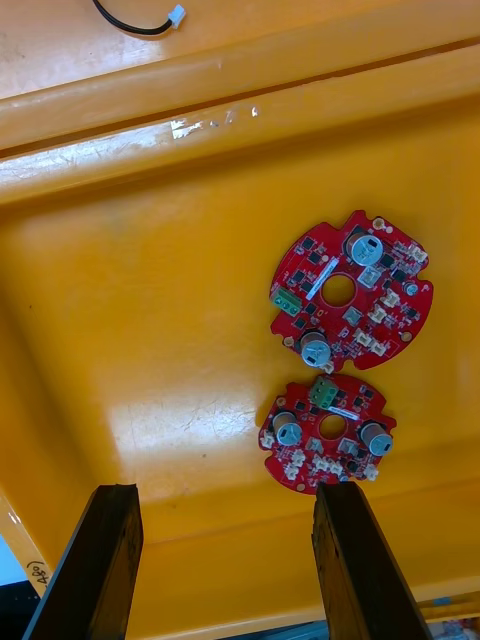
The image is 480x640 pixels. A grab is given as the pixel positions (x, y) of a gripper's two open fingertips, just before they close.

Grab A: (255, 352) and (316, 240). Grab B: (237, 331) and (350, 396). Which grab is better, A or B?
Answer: A

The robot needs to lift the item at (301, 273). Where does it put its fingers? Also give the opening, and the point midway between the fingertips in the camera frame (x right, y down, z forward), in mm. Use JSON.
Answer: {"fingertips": [[254, 304], [373, 369]], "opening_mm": 90, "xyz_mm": [53, 17, 239]}

